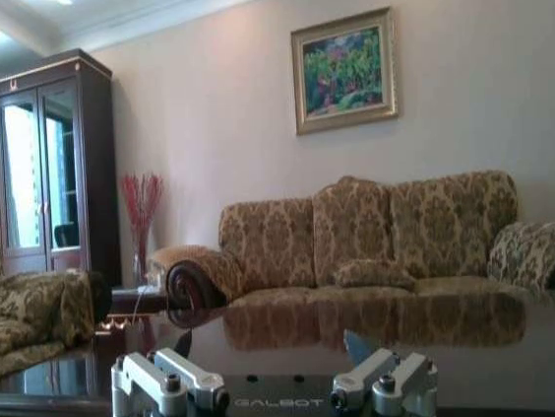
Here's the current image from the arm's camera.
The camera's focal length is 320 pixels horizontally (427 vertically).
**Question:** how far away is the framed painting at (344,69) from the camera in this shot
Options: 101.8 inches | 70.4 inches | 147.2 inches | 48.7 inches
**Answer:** 101.8 inches

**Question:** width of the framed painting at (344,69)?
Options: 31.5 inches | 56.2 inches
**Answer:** 31.5 inches

